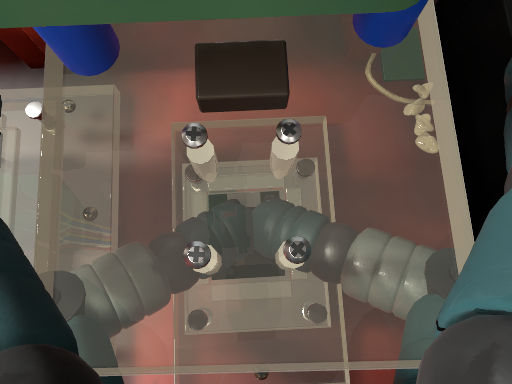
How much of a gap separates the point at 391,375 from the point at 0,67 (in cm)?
18.4

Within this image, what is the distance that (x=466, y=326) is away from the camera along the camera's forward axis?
4.9cm

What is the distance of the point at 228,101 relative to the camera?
7.1 cm

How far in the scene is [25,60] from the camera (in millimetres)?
164

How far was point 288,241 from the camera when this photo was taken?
70 mm

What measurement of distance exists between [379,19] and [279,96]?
0.067ft

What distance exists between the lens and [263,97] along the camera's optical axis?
0.229 feet

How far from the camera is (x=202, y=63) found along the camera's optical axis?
0.231 ft

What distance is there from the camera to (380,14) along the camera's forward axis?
69 millimetres

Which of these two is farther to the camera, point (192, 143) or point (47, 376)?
point (192, 143)

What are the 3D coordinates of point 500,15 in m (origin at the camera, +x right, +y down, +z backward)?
(0.092, -0.066, -0.164)

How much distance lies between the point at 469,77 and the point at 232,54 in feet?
0.507

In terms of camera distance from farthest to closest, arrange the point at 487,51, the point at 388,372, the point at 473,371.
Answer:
the point at 487,51
the point at 388,372
the point at 473,371

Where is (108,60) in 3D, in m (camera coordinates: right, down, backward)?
(-0.025, -0.022, -0.075)

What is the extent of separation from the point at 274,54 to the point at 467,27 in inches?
6.05

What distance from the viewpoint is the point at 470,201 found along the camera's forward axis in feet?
0.644

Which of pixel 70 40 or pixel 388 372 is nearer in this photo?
pixel 70 40

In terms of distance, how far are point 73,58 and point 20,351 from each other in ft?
0.149

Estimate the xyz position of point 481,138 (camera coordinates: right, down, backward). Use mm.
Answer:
(94, -22, -183)

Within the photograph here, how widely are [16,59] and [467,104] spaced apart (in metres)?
0.189

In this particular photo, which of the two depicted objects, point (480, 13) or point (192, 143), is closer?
point (192, 143)

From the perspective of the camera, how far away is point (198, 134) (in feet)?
0.239

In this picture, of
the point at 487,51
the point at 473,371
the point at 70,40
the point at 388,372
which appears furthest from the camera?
the point at 487,51
